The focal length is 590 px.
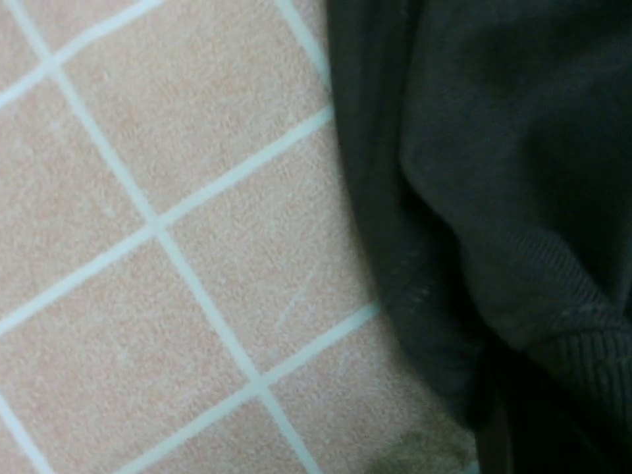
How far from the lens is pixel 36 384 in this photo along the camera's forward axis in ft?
0.38

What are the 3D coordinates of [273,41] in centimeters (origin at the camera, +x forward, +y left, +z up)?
(11.6, 0.8, 3.8)

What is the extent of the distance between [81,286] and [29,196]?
0.066 feet

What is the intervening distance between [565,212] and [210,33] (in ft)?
0.25

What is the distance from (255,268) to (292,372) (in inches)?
0.85

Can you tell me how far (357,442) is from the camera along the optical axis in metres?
0.12

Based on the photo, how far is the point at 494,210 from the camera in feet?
0.37

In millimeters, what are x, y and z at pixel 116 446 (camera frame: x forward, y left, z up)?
(117, 39, -41)

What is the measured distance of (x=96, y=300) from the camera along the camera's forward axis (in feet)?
0.38

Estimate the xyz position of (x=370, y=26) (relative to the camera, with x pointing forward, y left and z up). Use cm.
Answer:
(11.5, -1.0, 4.0)

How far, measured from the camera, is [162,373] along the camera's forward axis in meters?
0.12

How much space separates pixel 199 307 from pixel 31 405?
38mm

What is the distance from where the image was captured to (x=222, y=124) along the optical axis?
116mm

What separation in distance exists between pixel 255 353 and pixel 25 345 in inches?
1.77

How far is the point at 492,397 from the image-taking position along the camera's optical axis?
0.305 ft

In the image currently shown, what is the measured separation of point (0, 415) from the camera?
11.7 centimetres

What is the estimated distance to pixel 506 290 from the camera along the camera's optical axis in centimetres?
10.6

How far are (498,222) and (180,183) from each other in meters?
0.06
